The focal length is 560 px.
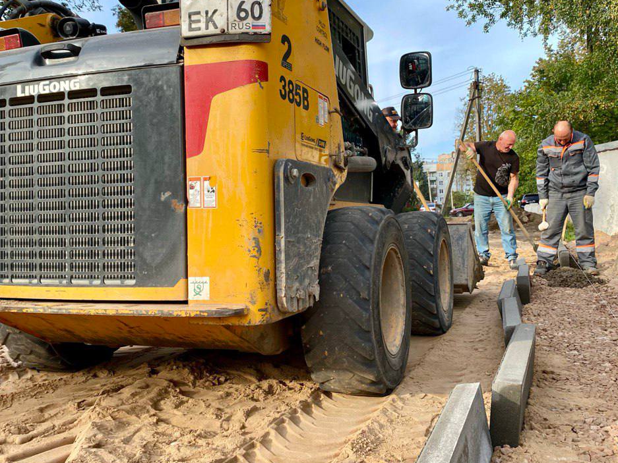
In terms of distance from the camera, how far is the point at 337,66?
3967 mm

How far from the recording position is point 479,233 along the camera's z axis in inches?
338

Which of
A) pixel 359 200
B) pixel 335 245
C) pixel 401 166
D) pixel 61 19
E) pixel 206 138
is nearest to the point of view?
pixel 206 138

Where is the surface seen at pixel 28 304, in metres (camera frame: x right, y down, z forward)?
(-1.47, 0.38, 2.96)

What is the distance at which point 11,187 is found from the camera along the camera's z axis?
3113 mm

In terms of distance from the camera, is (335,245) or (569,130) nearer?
(335,245)

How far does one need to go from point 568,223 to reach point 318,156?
13.6 metres

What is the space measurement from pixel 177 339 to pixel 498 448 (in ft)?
5.67

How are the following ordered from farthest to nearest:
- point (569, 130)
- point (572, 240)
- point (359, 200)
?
1. point (572, 240)
2. point (569, 130)
3. point (359, 200)

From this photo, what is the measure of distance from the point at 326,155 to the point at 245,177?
2.99 feet

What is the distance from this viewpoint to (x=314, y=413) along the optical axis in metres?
3.27

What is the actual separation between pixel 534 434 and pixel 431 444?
89cm

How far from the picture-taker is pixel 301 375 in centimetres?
393

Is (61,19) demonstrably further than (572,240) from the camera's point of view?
No

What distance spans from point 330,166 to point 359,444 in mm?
1636

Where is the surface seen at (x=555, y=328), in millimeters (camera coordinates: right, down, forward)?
(2007, 784, 4633)

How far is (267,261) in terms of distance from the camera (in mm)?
2760

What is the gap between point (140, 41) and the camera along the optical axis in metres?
2.92

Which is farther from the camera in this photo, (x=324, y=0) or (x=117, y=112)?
(x=324, y=0)

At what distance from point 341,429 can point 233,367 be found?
122 cm

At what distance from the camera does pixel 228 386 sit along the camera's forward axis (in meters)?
3.70

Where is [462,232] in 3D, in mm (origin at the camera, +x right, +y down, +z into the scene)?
(1734, 3, 6394)

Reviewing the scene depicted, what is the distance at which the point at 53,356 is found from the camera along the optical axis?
4.01 meters
